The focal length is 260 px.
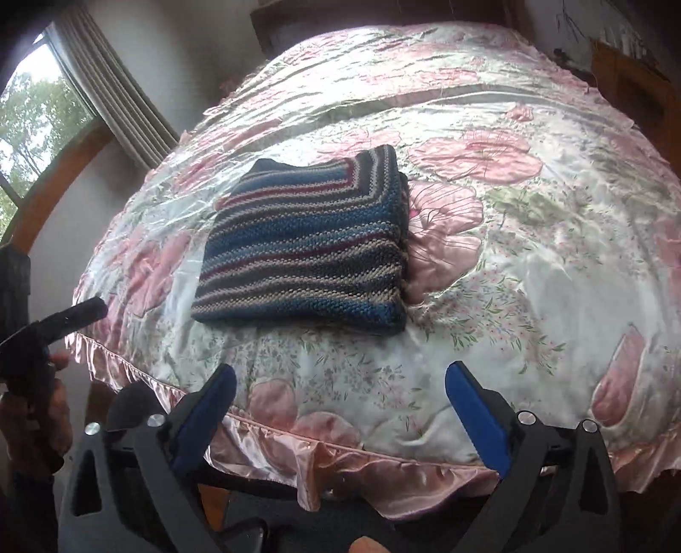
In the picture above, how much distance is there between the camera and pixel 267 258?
26.7cm

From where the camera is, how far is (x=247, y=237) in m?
0.28

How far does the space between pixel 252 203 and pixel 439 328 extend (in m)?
0.26

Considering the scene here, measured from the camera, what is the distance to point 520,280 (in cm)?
21.2

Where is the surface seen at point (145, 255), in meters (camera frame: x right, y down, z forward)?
(-0.412, -0.074, 0.437)

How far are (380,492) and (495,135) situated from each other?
21.50 inches

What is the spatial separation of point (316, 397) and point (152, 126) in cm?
164.7

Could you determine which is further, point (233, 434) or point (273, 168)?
point (273, 168)

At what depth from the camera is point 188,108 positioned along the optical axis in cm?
125.4

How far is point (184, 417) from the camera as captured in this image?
7.5 cm

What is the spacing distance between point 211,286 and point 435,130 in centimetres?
47.1

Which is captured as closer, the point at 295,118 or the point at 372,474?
the point at 372,474

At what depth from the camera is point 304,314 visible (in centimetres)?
26.8

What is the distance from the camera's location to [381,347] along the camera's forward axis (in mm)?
233

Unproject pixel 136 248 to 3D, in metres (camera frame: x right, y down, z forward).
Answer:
(-0.472, -0.096, 0.464)

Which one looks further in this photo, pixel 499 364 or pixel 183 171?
pixel 183 171

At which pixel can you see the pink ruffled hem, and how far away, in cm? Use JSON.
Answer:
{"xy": [341, 464], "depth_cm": 19.9}

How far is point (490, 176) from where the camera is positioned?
0.29 m
